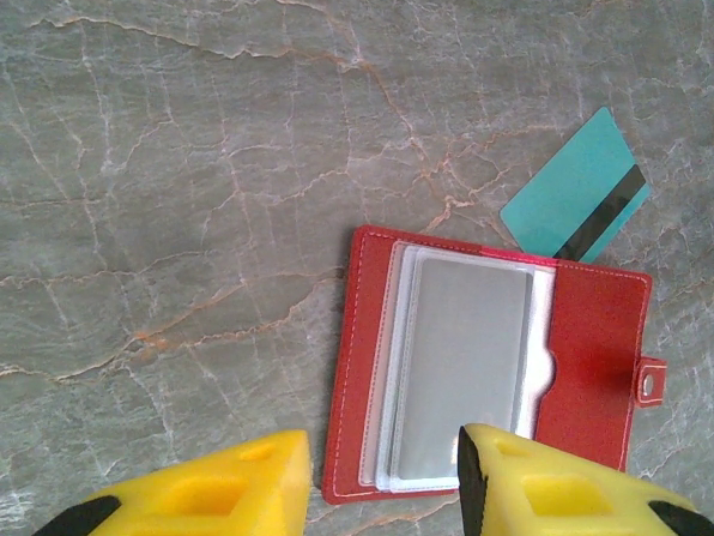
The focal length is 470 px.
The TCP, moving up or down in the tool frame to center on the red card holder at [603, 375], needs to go 7.0 cm down.
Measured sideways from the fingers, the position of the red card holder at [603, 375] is 10.6 cm to the right.
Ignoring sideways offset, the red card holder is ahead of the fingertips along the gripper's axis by 11.5 cm.
